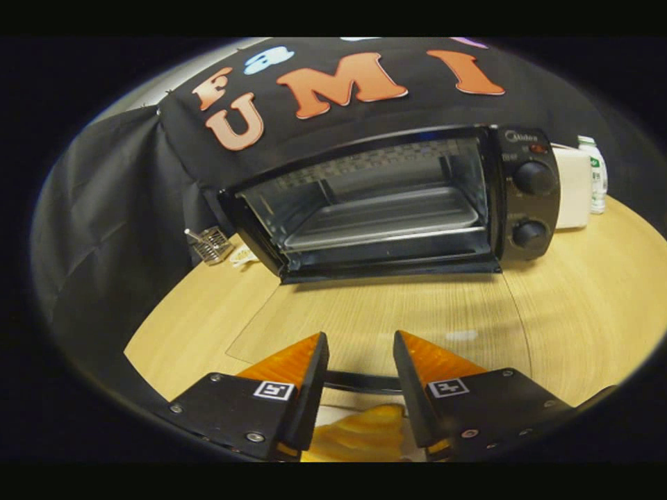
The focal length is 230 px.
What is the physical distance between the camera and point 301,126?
0.684m

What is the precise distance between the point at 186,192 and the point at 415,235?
1.107m

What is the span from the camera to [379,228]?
0.805 feet

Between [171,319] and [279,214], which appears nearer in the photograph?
[279,214]

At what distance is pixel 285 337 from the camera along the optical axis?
245mm

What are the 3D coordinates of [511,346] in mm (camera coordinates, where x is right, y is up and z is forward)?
(143, -90, 127)

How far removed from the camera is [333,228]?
28.7 centimetres

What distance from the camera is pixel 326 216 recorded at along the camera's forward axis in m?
0.345

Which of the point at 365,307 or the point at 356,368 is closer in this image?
the point at 356,368

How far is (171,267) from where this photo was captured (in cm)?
87.1

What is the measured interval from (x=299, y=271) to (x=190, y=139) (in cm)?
104.2

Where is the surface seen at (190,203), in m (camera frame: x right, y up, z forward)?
(-0.706, 0.265, 0.929)

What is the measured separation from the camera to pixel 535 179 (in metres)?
0.113

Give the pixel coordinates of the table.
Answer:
[590, 312]

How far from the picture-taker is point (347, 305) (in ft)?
0.825

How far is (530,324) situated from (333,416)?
19.5cm

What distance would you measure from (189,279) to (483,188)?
69.9 cm

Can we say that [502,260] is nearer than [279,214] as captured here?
Yes
